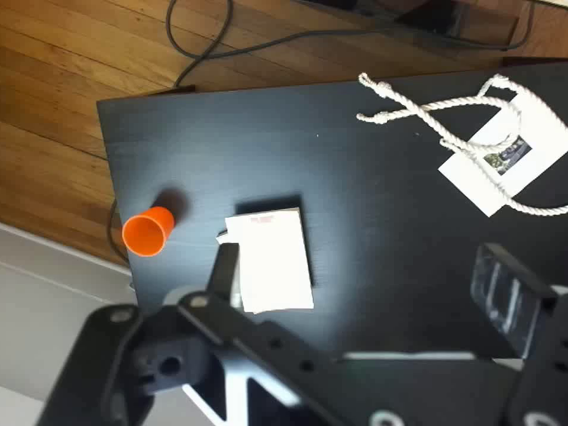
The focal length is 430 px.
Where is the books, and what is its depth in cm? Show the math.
Position in the image: (274, 263)
Opposite edges: (256, 201), (272, 310)
Size in pixels = sqrt((272 - 256)**2 + (310 - 201)**2) = 110 px
Actual size ~ 22.4 cm
Distance from the camera = focal length * actual size / size in pixels = 430 * 22.4 / 110 = 87.6 cm
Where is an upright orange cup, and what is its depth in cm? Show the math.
Position in the image: (147, 232)
Opposite edges: (125, 245), (174, 220)
Size in pixels = sqrt((174 - 125)**2 + (245 - 220)**2) = 55 px
Actual size ~ 9.9 cm
Distance from the camera = focal length * actual size / size in pixels = 430 * 9.9 / 55 = 77.4 cm
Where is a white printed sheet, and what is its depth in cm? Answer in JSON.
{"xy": [540, 127], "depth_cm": 70.6}
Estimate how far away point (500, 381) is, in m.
0.089
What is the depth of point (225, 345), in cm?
9.3
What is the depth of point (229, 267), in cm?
13.6
